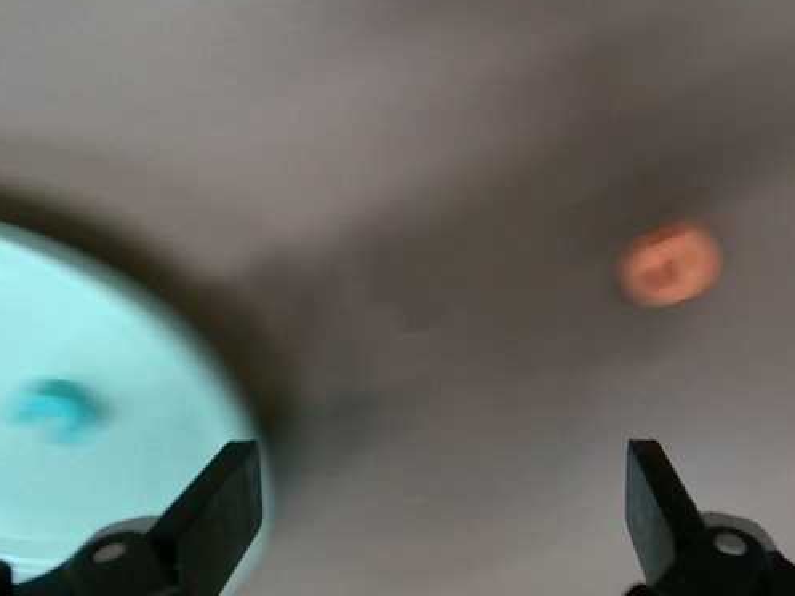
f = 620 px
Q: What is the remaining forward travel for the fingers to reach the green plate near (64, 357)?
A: 4.9cm
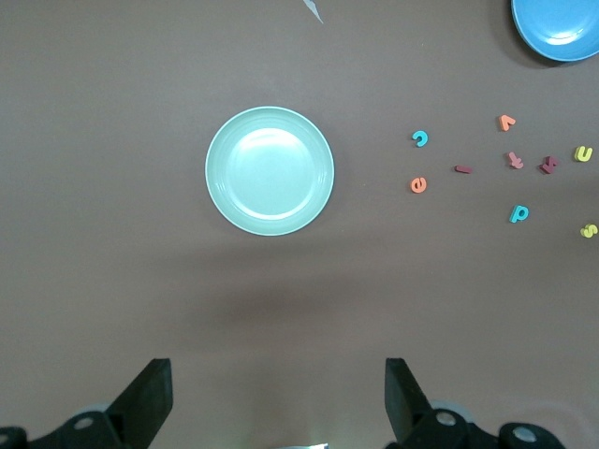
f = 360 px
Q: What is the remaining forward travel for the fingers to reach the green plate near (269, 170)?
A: 42.7cm
